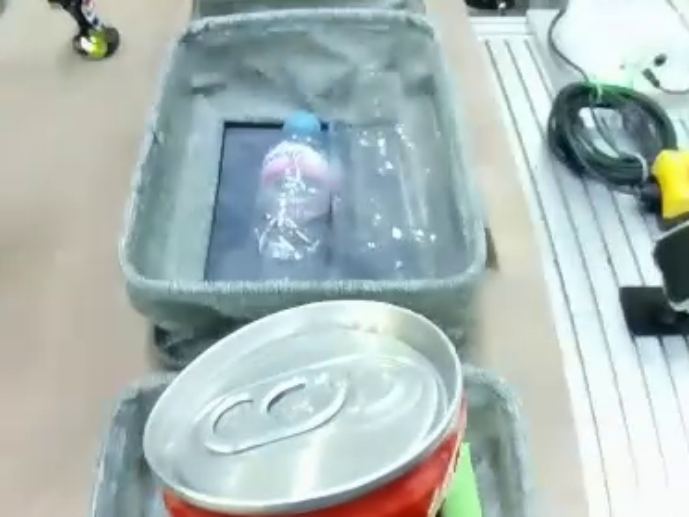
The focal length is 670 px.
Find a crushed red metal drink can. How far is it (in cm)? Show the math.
Location: (302, 447)
Endpoints: (173, 516), (434, 516)
Size in pixels = 434 − 173 = 261 px
Actual size ≈ 4.1 cm
Depth = focal length × actual size / size in pixels = 670 × 4.1 / 261 = 10.5 cm
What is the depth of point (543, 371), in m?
0.433
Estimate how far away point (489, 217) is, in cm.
51.2
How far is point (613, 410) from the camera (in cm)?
54.5
